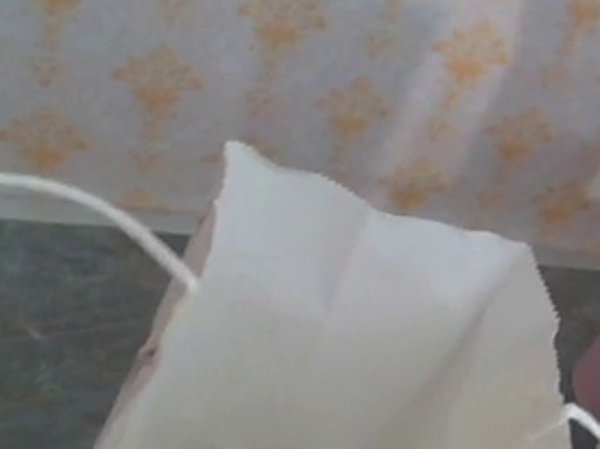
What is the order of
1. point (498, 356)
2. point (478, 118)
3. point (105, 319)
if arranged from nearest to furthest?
point (498, 356), point (105, 319), point (478, 118)

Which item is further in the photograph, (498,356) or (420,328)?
(420,328)

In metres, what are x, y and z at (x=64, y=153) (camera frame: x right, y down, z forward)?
(-0.167, -0.049, 0.634)

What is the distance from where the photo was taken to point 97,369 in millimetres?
536

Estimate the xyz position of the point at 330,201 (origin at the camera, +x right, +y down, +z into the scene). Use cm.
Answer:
(1.1, -0.7, 28.8)

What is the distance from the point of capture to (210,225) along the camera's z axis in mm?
269

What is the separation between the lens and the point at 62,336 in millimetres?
547

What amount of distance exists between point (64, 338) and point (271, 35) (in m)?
0.242

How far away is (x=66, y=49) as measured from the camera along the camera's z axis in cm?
58.0

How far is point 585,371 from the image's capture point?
628mm

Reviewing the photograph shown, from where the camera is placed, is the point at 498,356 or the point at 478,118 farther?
the point at 478,118

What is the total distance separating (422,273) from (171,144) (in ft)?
1.236

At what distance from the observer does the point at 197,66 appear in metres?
0.604

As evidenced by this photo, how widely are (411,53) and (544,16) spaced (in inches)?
3.89

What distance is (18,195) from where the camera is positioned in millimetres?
637

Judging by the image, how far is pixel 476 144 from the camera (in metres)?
0.688

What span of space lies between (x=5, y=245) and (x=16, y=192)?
0.060m

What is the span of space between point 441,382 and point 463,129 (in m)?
0.387

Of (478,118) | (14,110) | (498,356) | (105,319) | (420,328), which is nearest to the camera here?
(498,356)

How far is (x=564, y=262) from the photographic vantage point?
76.3 centimetres

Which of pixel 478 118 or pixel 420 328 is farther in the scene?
pixel 478 118

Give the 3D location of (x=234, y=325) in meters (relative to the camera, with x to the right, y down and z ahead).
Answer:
(-0.025, 0.040, 0.333)

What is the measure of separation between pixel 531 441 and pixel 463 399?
49mm
